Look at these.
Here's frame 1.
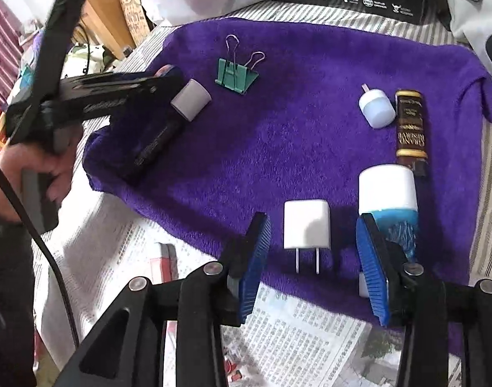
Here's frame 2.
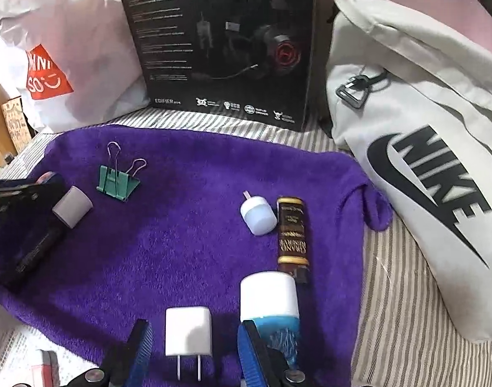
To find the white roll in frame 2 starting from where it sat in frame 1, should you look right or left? Left
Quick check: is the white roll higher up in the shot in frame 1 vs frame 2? Yes
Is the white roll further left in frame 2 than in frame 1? Yes
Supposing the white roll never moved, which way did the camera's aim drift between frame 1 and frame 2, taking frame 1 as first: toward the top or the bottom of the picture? The top
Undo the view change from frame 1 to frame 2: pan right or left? Left
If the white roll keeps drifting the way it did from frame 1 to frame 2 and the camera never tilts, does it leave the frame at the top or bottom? Bottom
